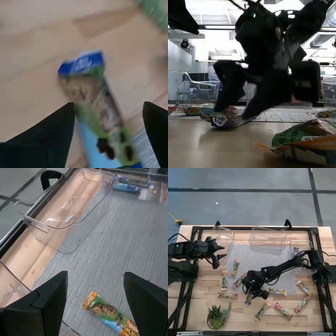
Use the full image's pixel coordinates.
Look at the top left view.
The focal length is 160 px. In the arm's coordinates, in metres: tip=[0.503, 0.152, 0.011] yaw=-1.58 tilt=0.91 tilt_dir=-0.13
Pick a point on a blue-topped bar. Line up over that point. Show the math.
Blue-topped bar: pixel (91, 98)
Going straight down, the gripper lands at: (105, 114)
Offset right in the image ≈ -0.011 m
Offset up in the image ≈ 0.011 m
Image right, in the arm's axes = (cos(yaw), sin(yaw)) = (cos(-1.58), sin(-1.58)) = (-0.009, -1.000)
Image up, in the arm's axes = (-sin(yaw), cos(yaw)) = (1.000, -0.009)
Move = offset right × image right + offset up × image up = -0.011 × (-0.009, -1.000) + 0.011 × (1.000, -0.009) = (0.011, 0.011) m
Goal = tip + move = (0.503, 0.152) + (0.011, 0.011) = (0.514, 0.163) m
Length of the move = √(0.011² + 0.011²) = 0.016 m
Lined up before moving (within 0.02 m)? 0.016 < 0.02, so yes
